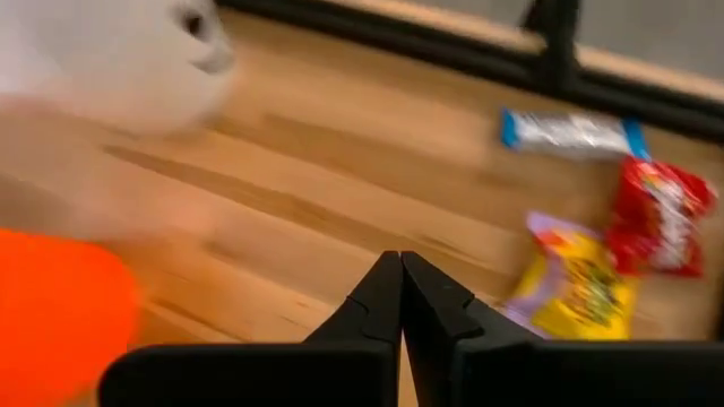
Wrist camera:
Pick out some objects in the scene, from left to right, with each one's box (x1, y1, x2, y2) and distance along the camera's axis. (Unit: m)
1. orange object: [0, 230, 139, 407]; 0.223 m
2. blue silver candy bar: [502, 110, 650, 159]; 0.230 m
3. yellow candy packet: [503, 213, 639, 340]; 0.218 m
4. red candy packet: [606, 157, 716, 277]; 0.216 m

